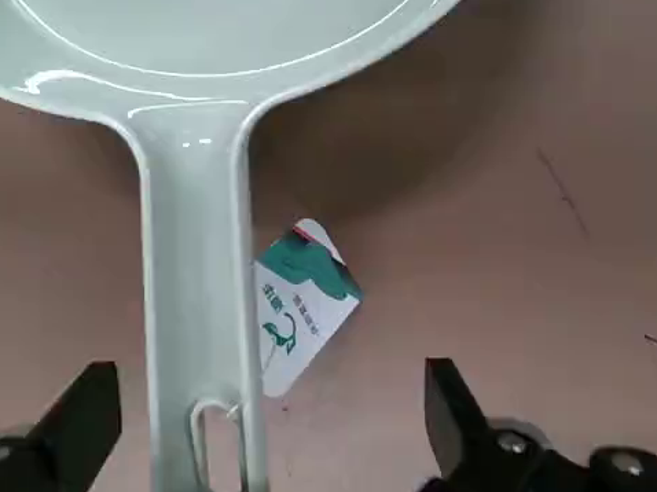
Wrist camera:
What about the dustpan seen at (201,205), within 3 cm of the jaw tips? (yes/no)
No
